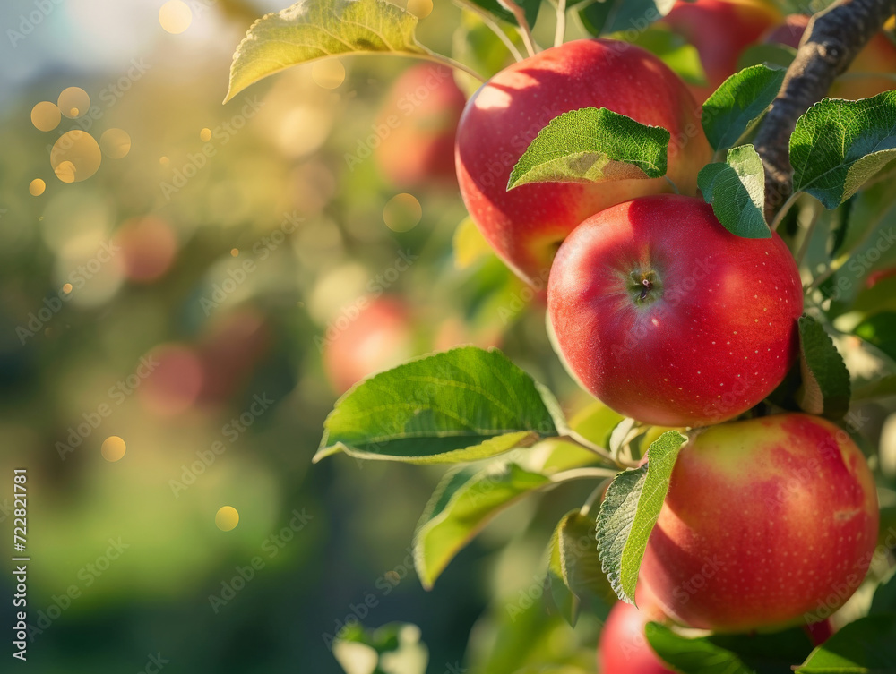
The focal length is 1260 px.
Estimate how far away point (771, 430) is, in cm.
38.0
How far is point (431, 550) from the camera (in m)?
0.450
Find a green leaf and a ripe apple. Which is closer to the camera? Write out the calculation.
Green leaf: at (441, 411), depth ≈ 40.3 cm
Ripe apple: at (673, 311), depth ≈ 34.8 cm
Compare the depths: 34.8 < 40.3
Closer: ripe apple
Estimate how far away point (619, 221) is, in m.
0.359
